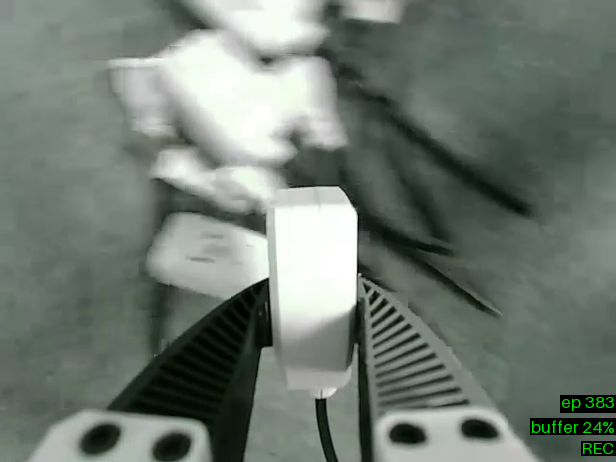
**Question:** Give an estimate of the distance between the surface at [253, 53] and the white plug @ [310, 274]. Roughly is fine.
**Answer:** approx. 0.10 metres

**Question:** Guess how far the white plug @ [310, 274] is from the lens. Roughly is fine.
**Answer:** approx. 0.11 metres

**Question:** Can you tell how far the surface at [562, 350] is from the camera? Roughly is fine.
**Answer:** approx. 0.22 metres

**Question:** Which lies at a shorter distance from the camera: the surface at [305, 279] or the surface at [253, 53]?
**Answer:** the surface at [305, 279]

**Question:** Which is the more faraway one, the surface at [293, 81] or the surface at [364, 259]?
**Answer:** the surface at [364, 259]

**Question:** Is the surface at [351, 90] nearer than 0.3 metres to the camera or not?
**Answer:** yes

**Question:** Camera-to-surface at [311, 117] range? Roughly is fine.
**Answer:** approx. 0.17 metres

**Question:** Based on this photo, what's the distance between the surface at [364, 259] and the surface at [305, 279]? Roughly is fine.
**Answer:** approx. 0.10 metres

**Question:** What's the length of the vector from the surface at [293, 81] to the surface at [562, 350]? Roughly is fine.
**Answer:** approx. 0.18 metres

